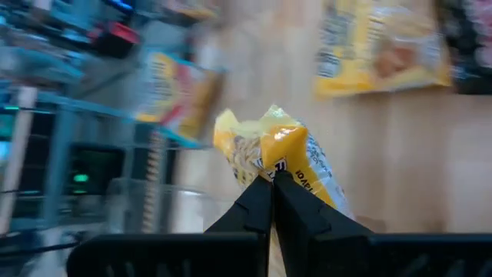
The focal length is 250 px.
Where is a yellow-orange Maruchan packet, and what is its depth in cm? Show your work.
Pixel: (381, 54)
Endpoints: (319, 48), (444, 48)
Apparent size = 444 − 319 = 125 px
Physical size ≈ 11.5 cm
Distance = focal length × physical size ÷ apparent size = 250 × 11.5 ÷ 125 = 23.0 cm
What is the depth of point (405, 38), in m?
0.207
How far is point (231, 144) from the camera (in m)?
0.124
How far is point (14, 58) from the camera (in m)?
2.505
